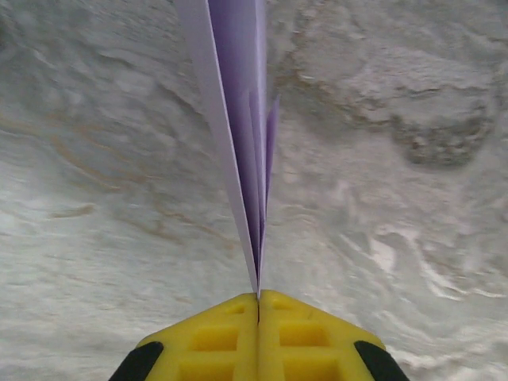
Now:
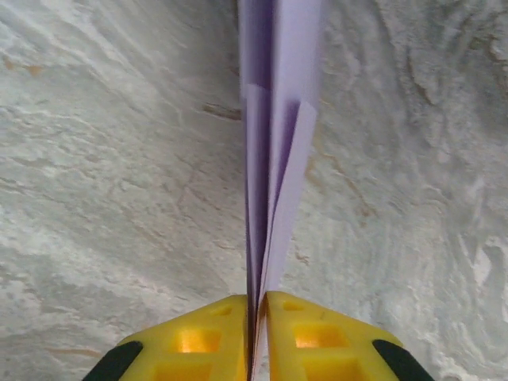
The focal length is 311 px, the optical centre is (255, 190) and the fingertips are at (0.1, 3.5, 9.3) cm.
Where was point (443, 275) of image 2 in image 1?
[340, 274]
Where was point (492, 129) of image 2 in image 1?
[335, 138]
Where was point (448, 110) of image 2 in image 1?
[279, 140]
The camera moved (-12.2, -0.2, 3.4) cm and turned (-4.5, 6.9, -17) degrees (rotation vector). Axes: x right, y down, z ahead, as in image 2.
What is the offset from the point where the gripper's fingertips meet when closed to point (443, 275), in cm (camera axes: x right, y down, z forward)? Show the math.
Match in image 1: (340, 274)
Lens distortion: small
With the camera's turn undone = (340, 274) rotated by (4.5, -6.9, 17) degrees = (277, 262)
Shift in x = 277 − 443 = -166 px
Pixels from centre = 277 − 255 = 22 px
Depth = (focal length × move right − pixels from centre × move ahead) ÷ shift = (311 × (-12.2) − 22 × 3.4) ÷ (-166) = (-3794.2 − 74.8) ÷ (-166) = -3869 ÷ (-166) = 23.3 cm
Right of the camera ≈ 14.3 cm
Down from the camera ≈ 6.4 cm
From the fingertips = (right, down, depth) − fingertips = (14.3, 6.4, 23.3) − (0.1, 3.5, 9.3) = (14.2, 2.9, 14.0) cm
Would the fingertips close on that exact spot? no
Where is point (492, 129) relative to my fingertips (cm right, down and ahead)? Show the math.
Match in image 1: (335, 138)
Lens distortion: small
With the camera's turn undone = (335, 138) rotated by (4.5, -6.9, 17) degrees = (312, 135)
Shift in x = 312 − 492 = -180 px
Pixels from centre = 312 − 255 = 57 px
Depth = (focal length × move right − pixels from centre × move ahead) ÷ shift = (311 × (-12.2) − 57 × 3.4) ÷ (-180) = (-3794.2 − 193.8) ÷ (-180) = -3988 ÷ (-180) = 22.2 cm
Right of the camera ≈ 17.2 cm
Down from the camera ≈ -4.4 cm
From the fingertips = (right, down, depth) − fingertips = (17.2, -4.4, 22.2) − (0.1, 3.5, 9.3) = (17.1, -7.9, 12.9) cm
Would the fingertips close on that exact spot? no
